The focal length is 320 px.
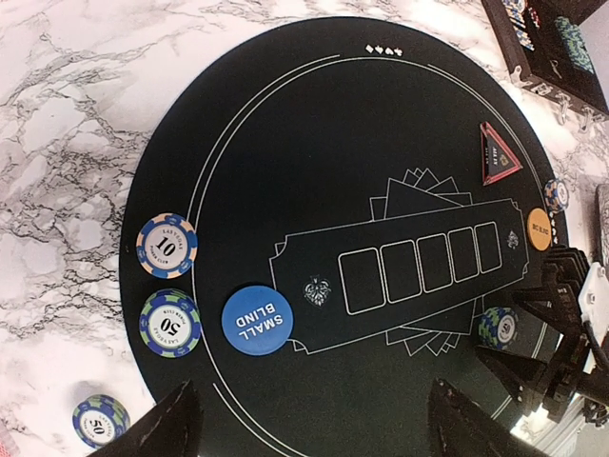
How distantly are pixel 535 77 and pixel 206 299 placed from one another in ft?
1.43

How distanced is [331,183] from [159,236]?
5.06 inches

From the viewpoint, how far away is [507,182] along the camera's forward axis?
0.30 m

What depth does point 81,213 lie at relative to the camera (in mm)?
187

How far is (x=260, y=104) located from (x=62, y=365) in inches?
9.69

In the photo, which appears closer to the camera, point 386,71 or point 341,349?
point 341,349

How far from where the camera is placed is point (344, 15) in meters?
0.26

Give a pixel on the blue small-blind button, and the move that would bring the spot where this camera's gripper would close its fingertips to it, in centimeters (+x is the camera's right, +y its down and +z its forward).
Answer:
(257,320), offset (-3.7, 0.5, 11.7)

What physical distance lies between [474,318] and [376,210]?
14.3cm

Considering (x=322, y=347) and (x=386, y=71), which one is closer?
(x=322, y=347)

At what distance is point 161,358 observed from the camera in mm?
192

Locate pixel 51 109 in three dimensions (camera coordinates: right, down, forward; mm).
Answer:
(-203, -99, 182)

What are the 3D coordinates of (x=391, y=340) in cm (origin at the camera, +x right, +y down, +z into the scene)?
(6.4, 8.4, 24.1)

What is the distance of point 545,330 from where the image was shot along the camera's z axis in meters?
0.30

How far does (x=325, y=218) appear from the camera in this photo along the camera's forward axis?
0.23m

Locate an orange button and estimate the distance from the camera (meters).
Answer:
(540, 228), 0.305 meters

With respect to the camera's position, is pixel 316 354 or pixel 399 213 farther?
pixel 399 213

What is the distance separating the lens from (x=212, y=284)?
0.681 feet

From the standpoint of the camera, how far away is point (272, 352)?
0.21 m
